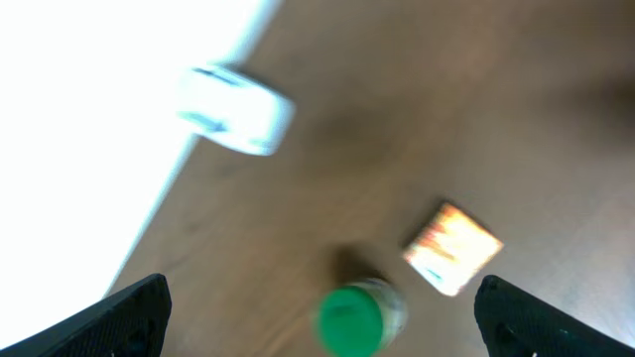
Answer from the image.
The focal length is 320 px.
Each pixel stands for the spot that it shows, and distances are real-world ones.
Measured point to point, the point at (237,51) and the point at (105,35) are 171 millimeters apart.
The depth at the point at (105,35) is 379 millimeters.
Along the camera's viewing axis, the point at (237,51) is 487 millimeters out.
Along the camera's viewing axis, the point at (533,34) is 310 millimeters out.
Measured from the camera, the point at (80,181) is 456 millimeters away.
The image puts the point at (441,144) at a depth of 340 millimeters.
